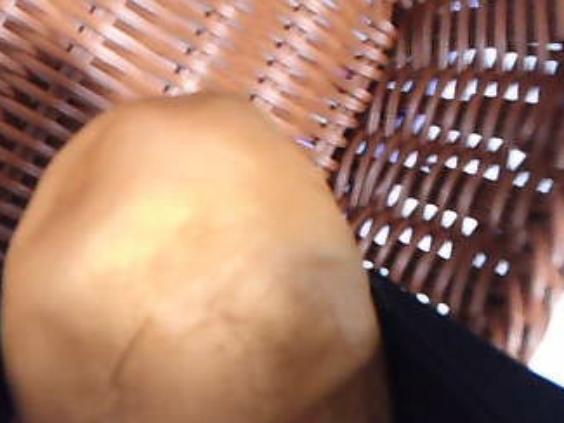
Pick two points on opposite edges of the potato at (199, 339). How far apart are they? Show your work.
Real span ≈ 5.0 cm
Edge pixels: (5, 374), (374, 308)
Apparent span = √((374 − 5)² + (374 − 308)²) = 375 px
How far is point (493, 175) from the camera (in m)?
0.204
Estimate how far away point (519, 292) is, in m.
0.185
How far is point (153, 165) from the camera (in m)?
0.100
